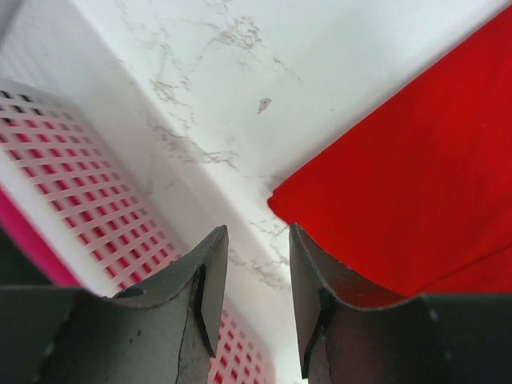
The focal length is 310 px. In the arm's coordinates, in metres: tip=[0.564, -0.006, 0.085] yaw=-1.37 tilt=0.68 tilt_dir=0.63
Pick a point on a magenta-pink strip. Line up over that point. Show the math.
Magenta-pink strip: at (20, 235)
Going straight down, the gripper lands at: (289, 196)
Offset right in the picture ≈ -0.096 m
Offset up in the picture ≈ 0.002 m
Picture right, in the arm's axes = (cos(yaw), sin(yaw)) = (cos(-1.37), sin(-1.37)) = (0.199, -0.980)
Picture up, in the arm's axes = (-sin(yaw), cos(yaw)) = (0.980, 0.199)
Move = offset right × picture right + offset up × picture up = -0.096 × (0.199, -0.980) + 0.002 × (0.980, 0.199) = (-0.017, 0.094) m
Goal = tip + move = (0.564, -0.006) + (-0.017, 0.094) = (0.547, 0.088) m
Distance to move = √((-0.017)² + 0.094²) = 0.096 m
Lined up already (within 0.02 m)? 0.096 ≥ 0.02, so no
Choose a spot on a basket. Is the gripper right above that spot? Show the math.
Basket: at (81, 177)
Going straight down, the gripper lands at: (289, 196)
Offset right in the picture ≈ -0.112 m
Offset up in the picture ≈ 0.018 m
Picture right, in the arm's axes = (cos(yaw), sin(yaw)) = (cos(-1.37), sin(-1.37)) = (0.199, -0.980)
Picture up, in the arm's axes = (-sin(yaw), cos(yaw)) = (0.980, 0.199)
Move = offset right × picture right + offset up × picture up = -0.112 × (0.199, -0.980) + 0.018 × (0.980, 0.199) = (-0.005, 0.113) m
Goal = tip + move = (0.564, -0.006) + (-0.005, 0.113) = (0.559, 0.107) m
Distance to move = √((-0.005)² + 0.113²) = 0.113 m
Lined up (within 0.02 m)? 0.113 ≥ 0.02, so no
